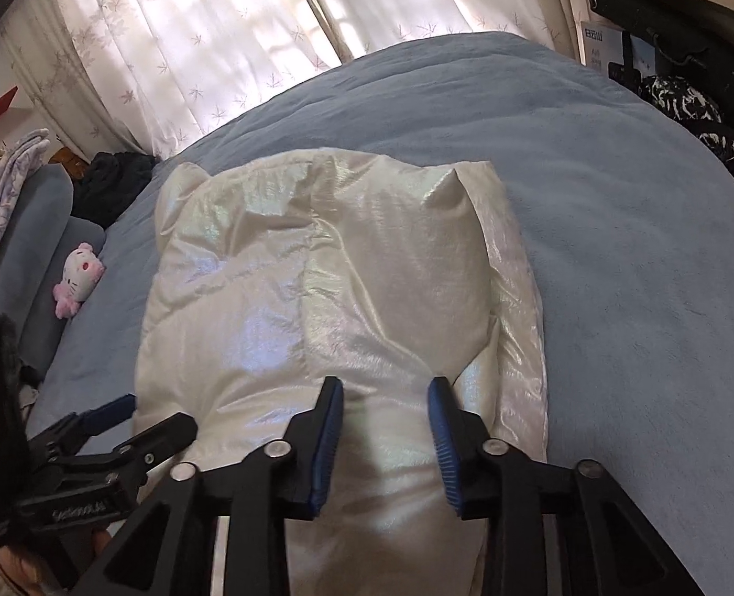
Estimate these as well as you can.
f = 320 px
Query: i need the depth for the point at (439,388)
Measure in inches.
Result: 4.4
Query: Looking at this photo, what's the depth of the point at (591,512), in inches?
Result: 2.0
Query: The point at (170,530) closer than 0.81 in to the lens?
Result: No
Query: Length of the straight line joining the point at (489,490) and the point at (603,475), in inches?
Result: 1.4
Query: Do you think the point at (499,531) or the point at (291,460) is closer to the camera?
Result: point at (499,531)
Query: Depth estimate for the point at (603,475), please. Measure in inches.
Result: 2.4
